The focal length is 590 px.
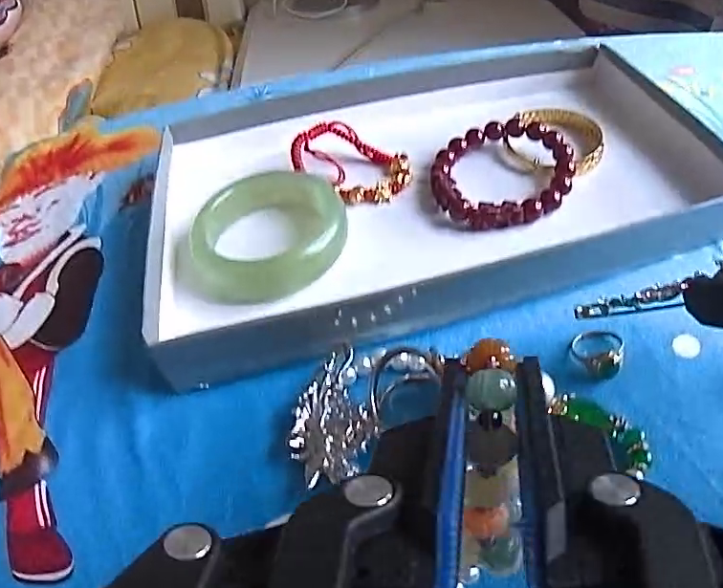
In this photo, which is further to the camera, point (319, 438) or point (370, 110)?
point (370, 110)

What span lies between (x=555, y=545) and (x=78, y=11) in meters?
1.062

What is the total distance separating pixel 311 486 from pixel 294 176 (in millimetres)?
157

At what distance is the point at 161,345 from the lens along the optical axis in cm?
21.5

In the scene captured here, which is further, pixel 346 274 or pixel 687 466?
pixel 346 274

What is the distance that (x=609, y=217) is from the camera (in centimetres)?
27.3

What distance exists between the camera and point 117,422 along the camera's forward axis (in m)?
0.233

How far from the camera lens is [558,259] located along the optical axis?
230 millimetres

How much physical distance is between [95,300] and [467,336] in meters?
0.187

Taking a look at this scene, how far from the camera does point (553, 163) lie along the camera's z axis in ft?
1.011

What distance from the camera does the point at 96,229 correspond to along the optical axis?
32.2 centimetres

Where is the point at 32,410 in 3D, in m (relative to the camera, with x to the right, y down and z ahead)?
(-0.155, 0.056, 0.241)

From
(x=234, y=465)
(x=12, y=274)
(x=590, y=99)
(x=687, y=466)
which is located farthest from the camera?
(x=590, y=99)

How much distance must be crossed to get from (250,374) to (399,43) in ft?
2.177

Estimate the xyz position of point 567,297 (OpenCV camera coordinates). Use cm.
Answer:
(8.9, 0.2, 24.6)

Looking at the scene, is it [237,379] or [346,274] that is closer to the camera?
[237,379]

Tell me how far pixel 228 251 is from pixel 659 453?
8.43 inches

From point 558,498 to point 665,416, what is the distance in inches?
6.07

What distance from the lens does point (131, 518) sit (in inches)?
7.97

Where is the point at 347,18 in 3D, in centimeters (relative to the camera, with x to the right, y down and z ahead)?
(-3.6, -42.6, 85.7)

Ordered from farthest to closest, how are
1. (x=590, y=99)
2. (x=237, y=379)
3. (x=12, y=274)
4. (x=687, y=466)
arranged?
(x=590, y=99) > (x=12, y=274) > (x=237, y=379) > (x=687, y=466)

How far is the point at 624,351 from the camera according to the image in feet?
0.729

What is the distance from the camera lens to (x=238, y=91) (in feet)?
1.357
